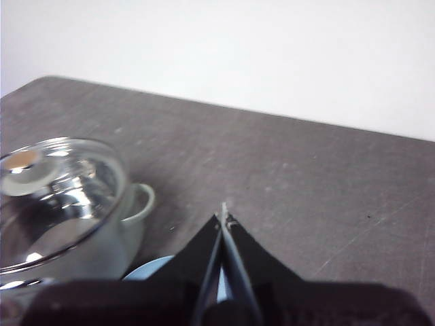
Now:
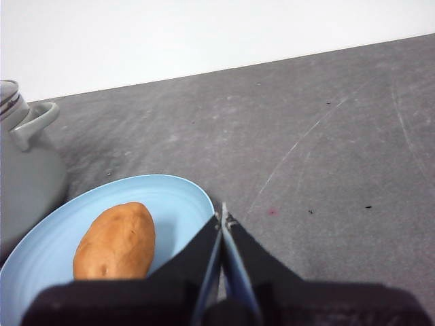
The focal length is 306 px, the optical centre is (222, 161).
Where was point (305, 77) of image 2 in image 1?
[359, 165]
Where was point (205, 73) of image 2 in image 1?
[270, 113]
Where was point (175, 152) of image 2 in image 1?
hidden
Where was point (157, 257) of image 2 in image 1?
out of view
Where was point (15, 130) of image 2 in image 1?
[123, 222]
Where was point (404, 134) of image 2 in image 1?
[418, 289]
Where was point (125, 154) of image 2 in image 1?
[187, 207]
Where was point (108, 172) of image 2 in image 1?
[171, 227]
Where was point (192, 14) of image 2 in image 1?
[274, 64]
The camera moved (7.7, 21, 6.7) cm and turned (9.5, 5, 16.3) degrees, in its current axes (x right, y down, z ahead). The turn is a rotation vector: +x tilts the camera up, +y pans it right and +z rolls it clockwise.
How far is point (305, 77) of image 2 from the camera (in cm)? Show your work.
Match in image 1: (359, 165)
Lens distortion: small
Corrected for the turn = (359, 165) rotated by (-9.5, -5, -16.3) degrees = (332, 180)
Parallax in y = 180 − 77 = 103 px
Pixels from centre = 180 − 161 = 19 px
Depth = (focal length × move down − pixels from centre × move ahead) ÷ parallax = (306 × 21 − 19 × 6.7) ÷ 103 = (6426 − 127.3) ÷ 103 = 6298.7 ÷ 103 = 61.2 cm
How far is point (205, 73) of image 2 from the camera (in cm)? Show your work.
Match in image 1: (270, 113)
Lens distortion: small
Corrected for the turn = (270, 113) rotated by (-9.5, -5, -16.3) degrees = (235, 156)
Parallax in y = 156 − 73 = 83 px
Pixels from centre = 156 − 161 = -5 px
Depth = (focal length × move down − pixels from centre × move ahead) ÷ parallax = (306 × 21 − (-5) × 6.7) ÷ 83 = (6426 − (-33.5)) ÷ 83 = 6459.5 ÷ 83 = 77.8 cm
